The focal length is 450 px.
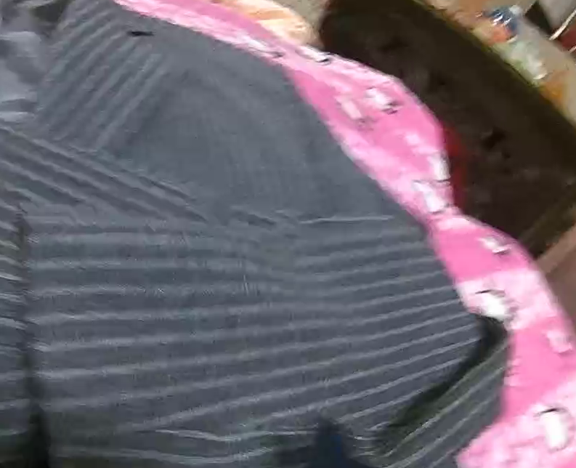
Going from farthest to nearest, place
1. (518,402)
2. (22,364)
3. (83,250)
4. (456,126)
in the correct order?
(456,126), (518,402), (83,250), (22,364)

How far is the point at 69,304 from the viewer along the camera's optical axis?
11.0 centimetres

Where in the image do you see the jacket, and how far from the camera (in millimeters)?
(117, 248), 130 millimeters

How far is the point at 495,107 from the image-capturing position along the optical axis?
2.816 feet

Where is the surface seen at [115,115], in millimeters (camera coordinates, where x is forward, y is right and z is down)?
(193, -77, -58)

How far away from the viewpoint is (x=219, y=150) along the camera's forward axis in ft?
0.75

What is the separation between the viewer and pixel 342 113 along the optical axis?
0.42 m

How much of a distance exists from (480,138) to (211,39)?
757mm

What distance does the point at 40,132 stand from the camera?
0.525 ft

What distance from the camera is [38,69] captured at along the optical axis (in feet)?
0.57

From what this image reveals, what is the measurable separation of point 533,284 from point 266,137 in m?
0.41

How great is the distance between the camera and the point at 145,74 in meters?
0.22

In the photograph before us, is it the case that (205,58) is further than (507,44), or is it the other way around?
(507,44)

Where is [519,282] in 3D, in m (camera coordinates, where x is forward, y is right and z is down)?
(0.474, 0.275, 0.042)

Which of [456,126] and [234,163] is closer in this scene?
[234,163]

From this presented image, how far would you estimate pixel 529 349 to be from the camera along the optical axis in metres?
0.40

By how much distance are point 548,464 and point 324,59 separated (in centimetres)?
55.5

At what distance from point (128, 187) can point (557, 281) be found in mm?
705
